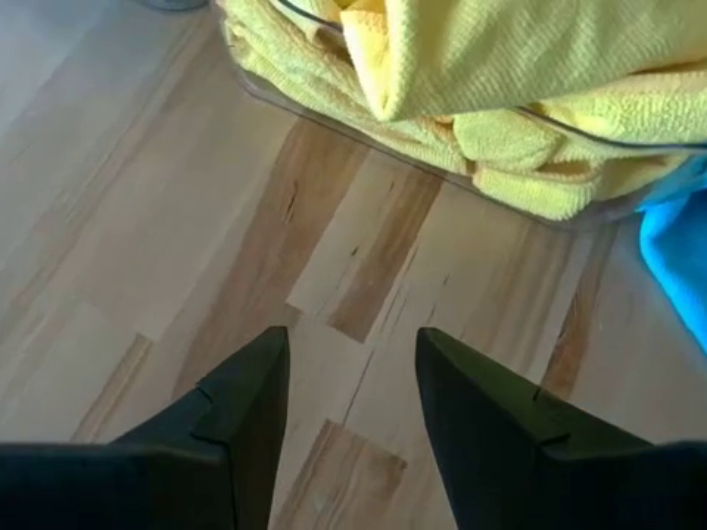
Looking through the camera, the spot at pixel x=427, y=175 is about 268 mm away.
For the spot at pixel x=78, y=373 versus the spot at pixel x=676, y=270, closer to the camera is the spot at pixel x=78, y=373.
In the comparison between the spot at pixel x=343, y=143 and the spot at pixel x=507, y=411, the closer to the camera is the spot at pixel x=507, y=411.
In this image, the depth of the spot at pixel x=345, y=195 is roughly 259 mm.
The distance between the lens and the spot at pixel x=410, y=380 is 237 mm.
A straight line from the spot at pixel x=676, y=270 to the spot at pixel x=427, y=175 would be 140 mm long.
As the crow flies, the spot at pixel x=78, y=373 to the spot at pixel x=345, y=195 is 160 mm.
